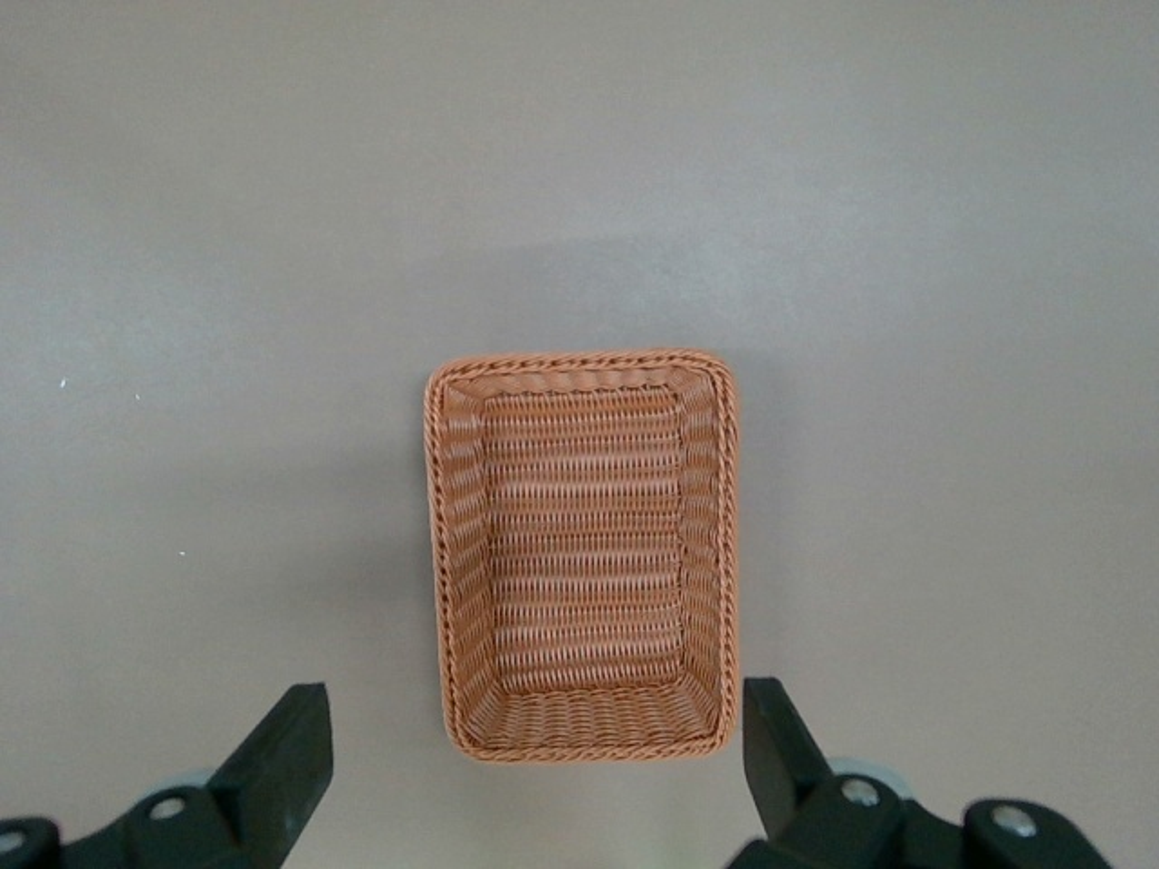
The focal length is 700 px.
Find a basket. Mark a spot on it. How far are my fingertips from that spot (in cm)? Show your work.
Where the fingertips would meet: pixel (537, 692), depth ≈ 16.4 cm
Basket: pixel (582, 469), depth ≈ 60.7 cm
Forward = object depth - fingertip depth = 60.7 - 16.4 = 44.3 cm
Right of the fingertips ≈ 0.9 cm
Down from the fingertips ≈ -3.2 cm
Total distance = √(forward² + right² + down²) = √(44.3² + 0.9² + (-3.2)²) = 44.4 cm
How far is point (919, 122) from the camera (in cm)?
56.4
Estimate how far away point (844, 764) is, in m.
0.64
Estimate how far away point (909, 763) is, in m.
0.64
